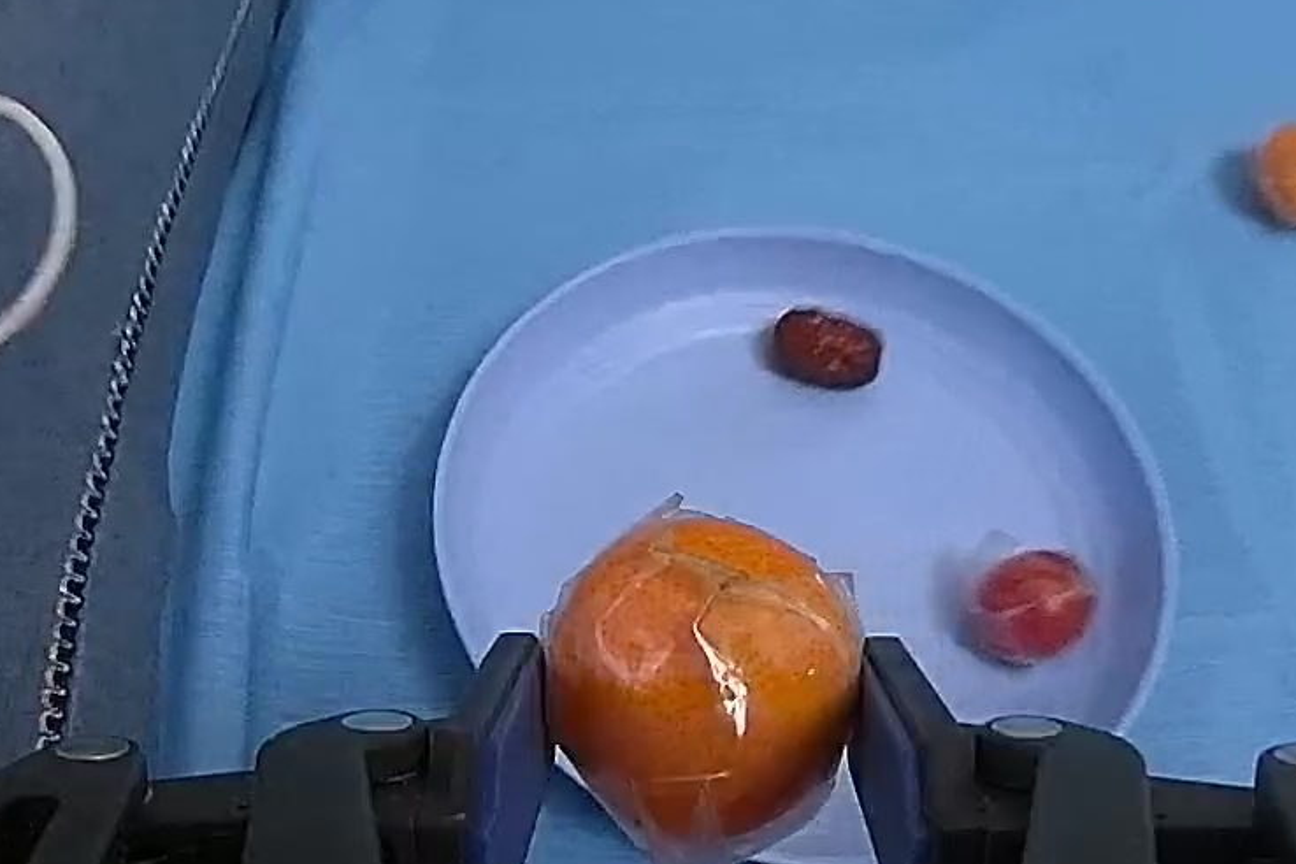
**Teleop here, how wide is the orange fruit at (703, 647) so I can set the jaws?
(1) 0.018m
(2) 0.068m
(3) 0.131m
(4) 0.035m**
(4)

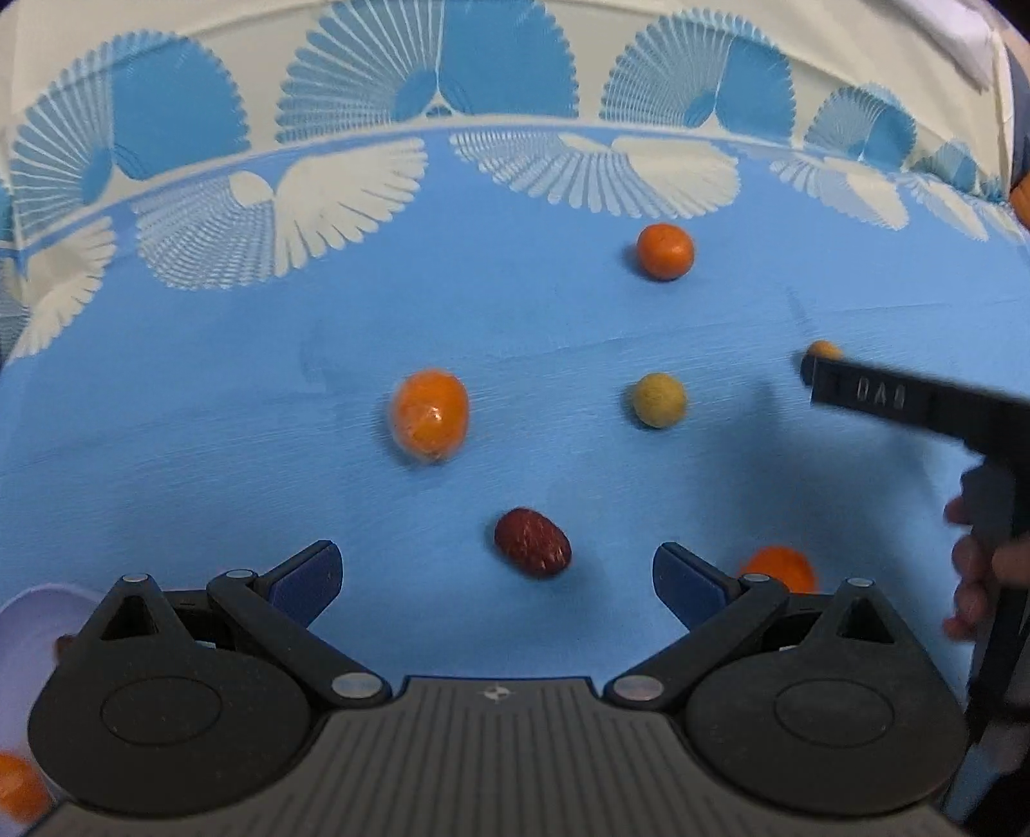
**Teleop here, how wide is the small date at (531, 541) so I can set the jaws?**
0.022m

